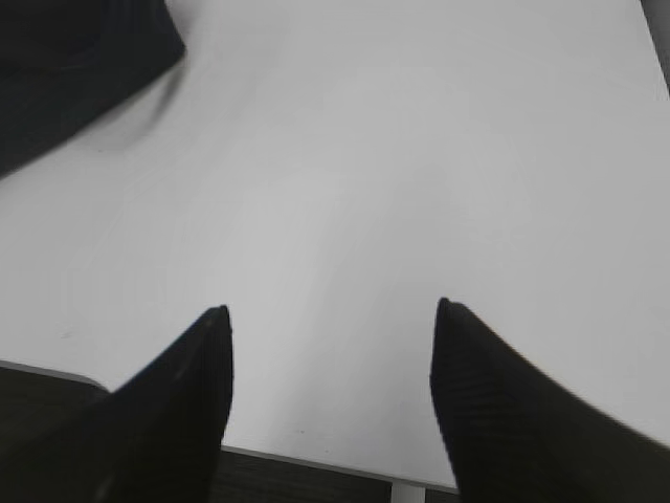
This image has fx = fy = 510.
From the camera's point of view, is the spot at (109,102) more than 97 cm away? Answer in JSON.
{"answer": false}
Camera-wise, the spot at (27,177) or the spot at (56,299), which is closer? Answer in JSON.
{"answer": "spot at (56,299)"}
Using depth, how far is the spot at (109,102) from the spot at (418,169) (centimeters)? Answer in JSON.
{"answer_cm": 26.7}
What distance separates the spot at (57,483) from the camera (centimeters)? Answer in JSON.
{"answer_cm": 5.9}
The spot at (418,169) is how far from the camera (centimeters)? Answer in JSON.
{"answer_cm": 43.5}
